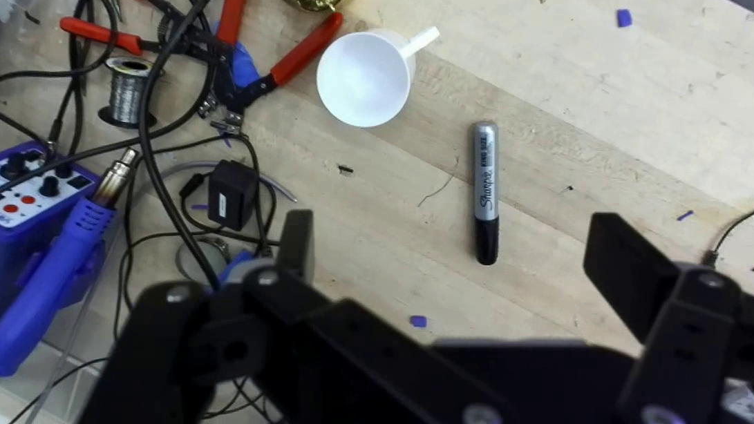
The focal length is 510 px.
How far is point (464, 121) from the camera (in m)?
0.46
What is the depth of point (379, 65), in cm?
38.2
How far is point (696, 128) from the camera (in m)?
0.42
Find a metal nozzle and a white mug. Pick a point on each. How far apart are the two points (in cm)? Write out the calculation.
Metal nozzle: pixel (115, 176), depth ≈ 48.7 cm
White mug: pixel (368, 62), depth ≈ 38.4 cm
Offset across the image ≈ 25.5 cm
Depth offset = 48.7 - 38.4 = 10.3 cm
Straight-line distance = √(offset across the image² + depth offset²) = √(25.5² + 10.3²) = 27.5 cm
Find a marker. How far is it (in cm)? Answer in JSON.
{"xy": [484, 128], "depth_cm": 44.3}
